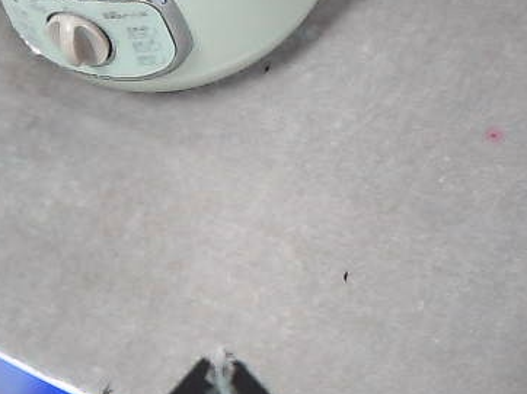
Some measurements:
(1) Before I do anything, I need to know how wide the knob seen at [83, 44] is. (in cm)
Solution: 3.7
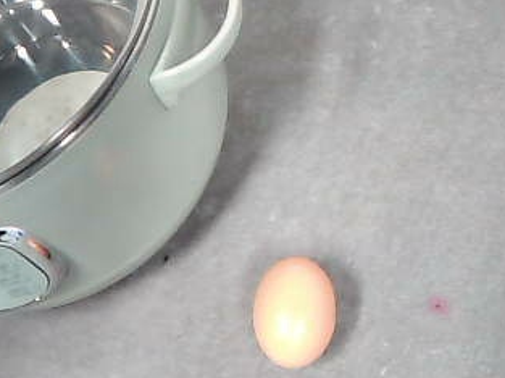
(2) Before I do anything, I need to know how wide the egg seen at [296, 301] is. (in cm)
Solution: 4.3
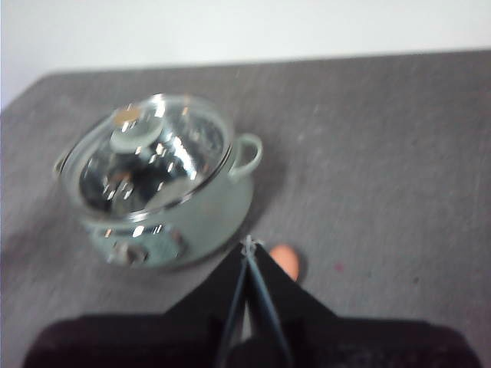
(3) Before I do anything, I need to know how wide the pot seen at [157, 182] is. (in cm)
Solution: 23.1
